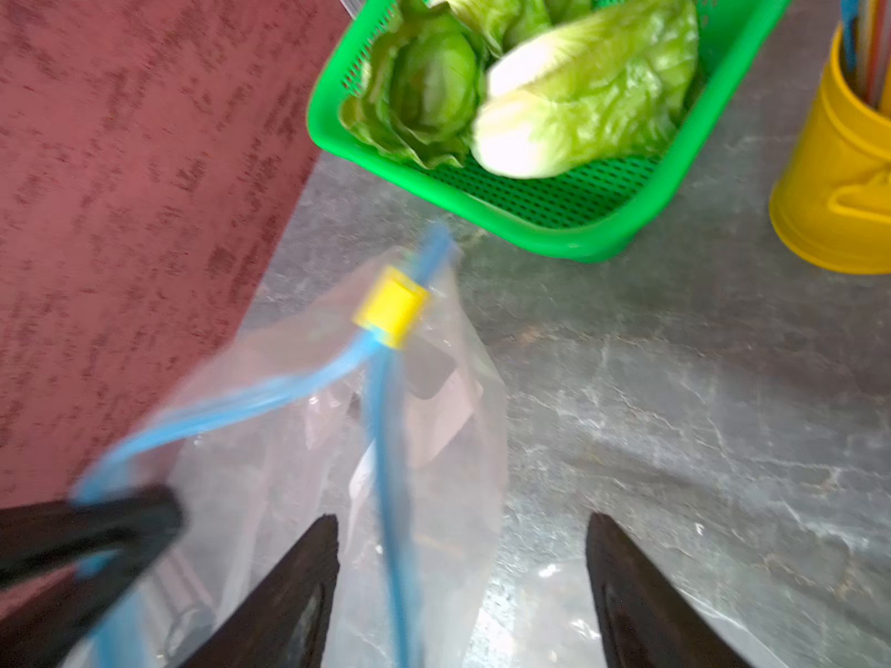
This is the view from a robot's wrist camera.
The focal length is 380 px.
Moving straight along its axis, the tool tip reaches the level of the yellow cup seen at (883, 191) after 11.6 centimetres.
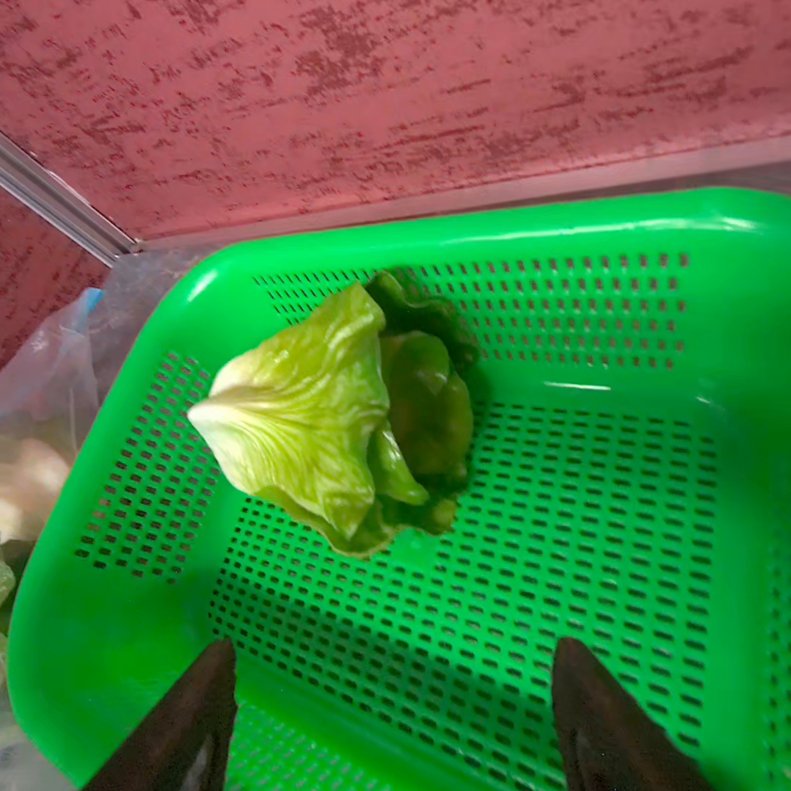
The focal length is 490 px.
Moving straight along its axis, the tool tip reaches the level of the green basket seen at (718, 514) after 11.4 centimetres.
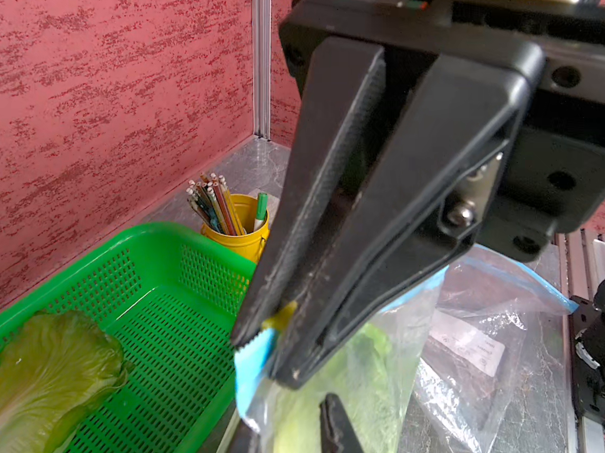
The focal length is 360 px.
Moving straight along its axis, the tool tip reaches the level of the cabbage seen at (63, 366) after 18.8 centimetres.
